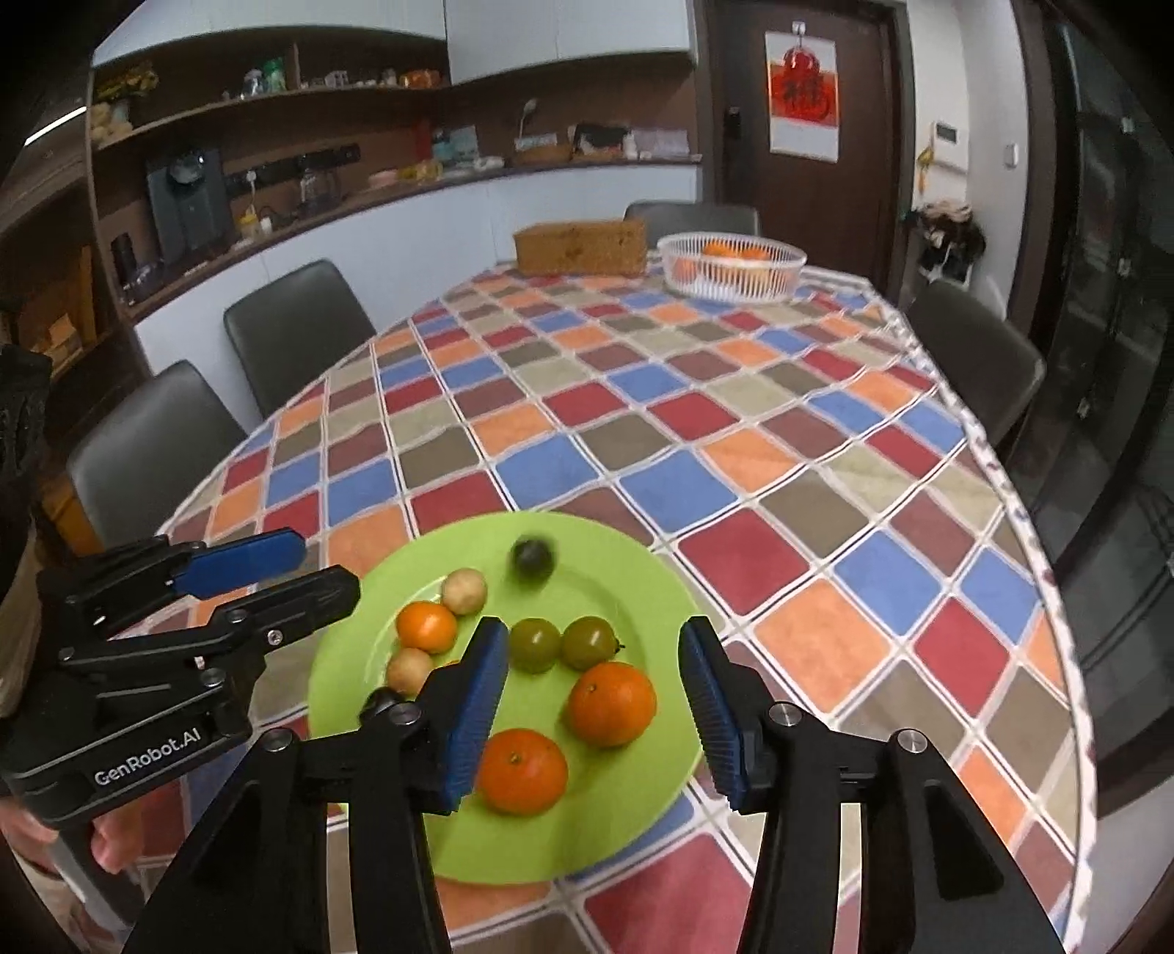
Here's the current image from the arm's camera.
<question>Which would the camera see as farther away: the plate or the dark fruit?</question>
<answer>the dark fruit</answer>
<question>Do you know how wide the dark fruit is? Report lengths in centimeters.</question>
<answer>approx. 2.6 centimetres</answer>
